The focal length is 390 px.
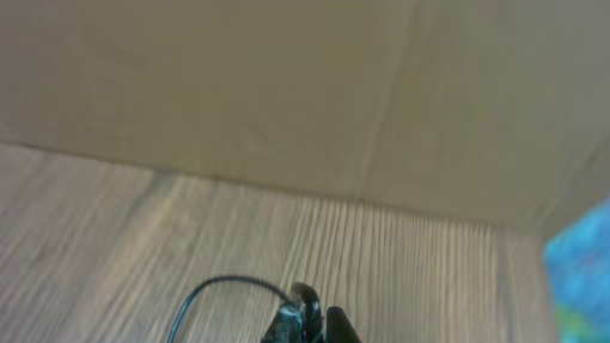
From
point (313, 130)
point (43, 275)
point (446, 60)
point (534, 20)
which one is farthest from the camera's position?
point (43, 275)

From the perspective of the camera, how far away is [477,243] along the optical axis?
0.388 metres

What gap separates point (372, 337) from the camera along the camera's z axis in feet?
1.079

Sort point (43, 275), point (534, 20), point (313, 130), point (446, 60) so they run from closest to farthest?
point (534, 20) < point (446, 60) < point (313, 130) < point (43, 275)

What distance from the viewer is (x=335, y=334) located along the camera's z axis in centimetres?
7.5

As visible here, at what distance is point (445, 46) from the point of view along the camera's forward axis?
23.7 centimetres

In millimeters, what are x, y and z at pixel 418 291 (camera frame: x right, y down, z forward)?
(106, 112, 356)

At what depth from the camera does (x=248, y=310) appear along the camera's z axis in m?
0.340

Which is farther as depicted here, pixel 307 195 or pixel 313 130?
pixel 307 195

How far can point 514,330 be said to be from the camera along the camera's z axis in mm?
336

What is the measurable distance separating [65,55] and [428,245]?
0.360m

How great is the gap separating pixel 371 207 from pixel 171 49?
242 mm

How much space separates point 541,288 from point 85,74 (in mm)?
451

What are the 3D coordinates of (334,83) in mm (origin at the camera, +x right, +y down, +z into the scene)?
(21, -63, 277)

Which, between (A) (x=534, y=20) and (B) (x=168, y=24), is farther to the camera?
(B) (x=168, y=24)

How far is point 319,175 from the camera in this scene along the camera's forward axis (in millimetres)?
374

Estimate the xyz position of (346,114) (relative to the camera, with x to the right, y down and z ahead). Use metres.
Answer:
(0.032, -0.044, 0.301)

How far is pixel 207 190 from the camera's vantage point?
1.361ft

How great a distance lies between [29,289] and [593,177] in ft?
1.613

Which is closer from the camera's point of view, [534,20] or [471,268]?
[534,20]

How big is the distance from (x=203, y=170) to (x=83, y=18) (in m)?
0.170

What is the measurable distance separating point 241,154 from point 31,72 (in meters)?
0.184

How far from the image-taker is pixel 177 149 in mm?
380
